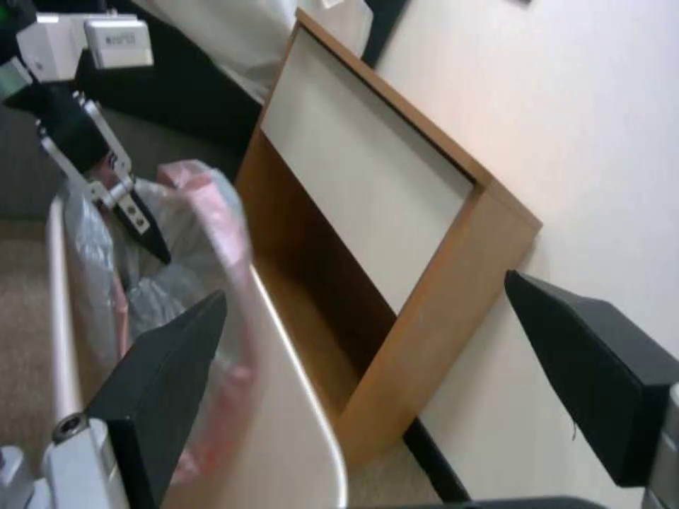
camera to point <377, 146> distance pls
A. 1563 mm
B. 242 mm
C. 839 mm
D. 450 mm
D.

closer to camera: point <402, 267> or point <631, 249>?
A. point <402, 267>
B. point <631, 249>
A.

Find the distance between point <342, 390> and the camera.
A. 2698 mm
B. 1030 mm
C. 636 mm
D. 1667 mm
C.

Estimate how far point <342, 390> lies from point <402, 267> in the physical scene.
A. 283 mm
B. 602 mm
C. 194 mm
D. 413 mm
A.

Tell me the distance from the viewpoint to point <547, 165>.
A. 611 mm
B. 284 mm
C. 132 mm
A.

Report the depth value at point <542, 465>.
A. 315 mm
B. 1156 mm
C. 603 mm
C.

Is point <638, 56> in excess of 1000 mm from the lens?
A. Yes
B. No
B.

